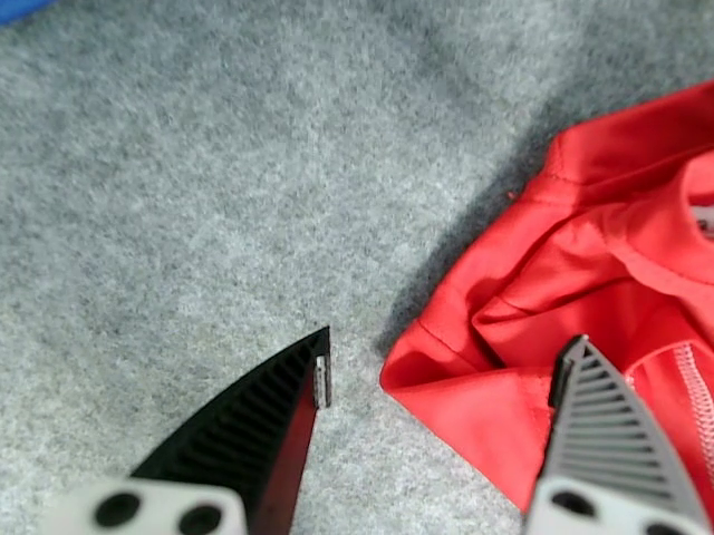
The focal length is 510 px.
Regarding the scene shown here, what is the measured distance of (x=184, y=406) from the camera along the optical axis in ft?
0.60

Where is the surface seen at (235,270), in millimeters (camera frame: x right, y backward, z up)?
(-36, -164, -2)

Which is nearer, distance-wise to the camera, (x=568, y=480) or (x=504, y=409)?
(x=568, y=480)

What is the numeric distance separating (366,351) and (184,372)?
6.4cm

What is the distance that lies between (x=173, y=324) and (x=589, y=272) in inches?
5.28

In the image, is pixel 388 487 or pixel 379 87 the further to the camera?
pixel 388 487

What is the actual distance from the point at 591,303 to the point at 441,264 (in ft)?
0.15

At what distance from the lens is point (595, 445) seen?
3.22 inches

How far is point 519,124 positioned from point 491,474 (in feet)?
0.39

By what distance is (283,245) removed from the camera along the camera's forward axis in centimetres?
16.1

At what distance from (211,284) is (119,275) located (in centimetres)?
3.0

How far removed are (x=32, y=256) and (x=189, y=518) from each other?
132 mm

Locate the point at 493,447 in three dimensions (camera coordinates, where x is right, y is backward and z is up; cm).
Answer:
(4.8, -17.0, -6.2)

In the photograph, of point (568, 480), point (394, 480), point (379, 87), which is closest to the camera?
point (568, 480)

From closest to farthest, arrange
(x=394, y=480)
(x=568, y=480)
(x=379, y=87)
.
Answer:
(x=568, y=480) → (x=379, y=87) → (x=394, y=480)

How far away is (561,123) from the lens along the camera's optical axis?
0.15 m

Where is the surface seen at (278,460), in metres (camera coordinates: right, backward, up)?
(-0.012, -0.090, -0.035)

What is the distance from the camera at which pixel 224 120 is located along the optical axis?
0.15 meters

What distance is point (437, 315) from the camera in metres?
0.16

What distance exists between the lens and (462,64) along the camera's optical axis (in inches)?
5.64

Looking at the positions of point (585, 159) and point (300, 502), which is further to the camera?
point (300, 502)

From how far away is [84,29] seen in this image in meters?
0.14

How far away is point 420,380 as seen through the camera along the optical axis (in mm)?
168
